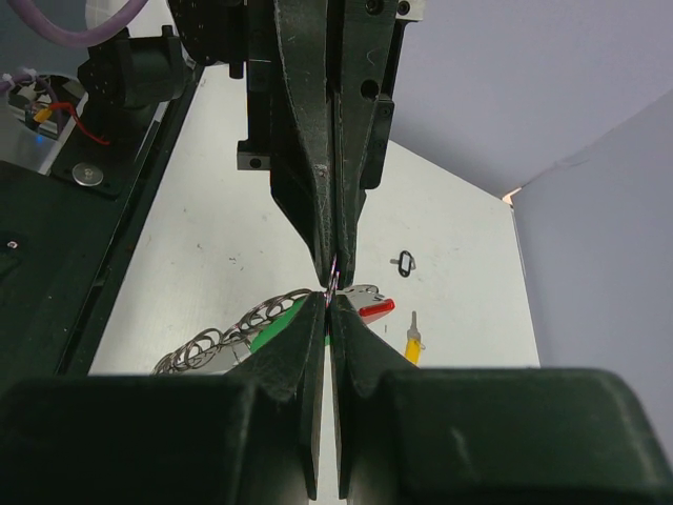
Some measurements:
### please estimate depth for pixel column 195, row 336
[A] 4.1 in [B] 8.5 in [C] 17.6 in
[C] 17.6 in

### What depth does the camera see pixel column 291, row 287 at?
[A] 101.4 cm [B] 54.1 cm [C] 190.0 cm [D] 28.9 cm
[B] 54.1 cm

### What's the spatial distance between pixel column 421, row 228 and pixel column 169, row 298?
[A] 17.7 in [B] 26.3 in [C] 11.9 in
[A] 17.7 in

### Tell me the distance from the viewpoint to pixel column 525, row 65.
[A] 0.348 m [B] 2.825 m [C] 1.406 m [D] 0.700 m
[D] 0.700 m

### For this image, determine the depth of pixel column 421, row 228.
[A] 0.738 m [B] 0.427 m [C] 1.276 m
[A] 0.738 m

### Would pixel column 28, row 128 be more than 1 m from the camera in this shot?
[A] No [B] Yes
[A] No

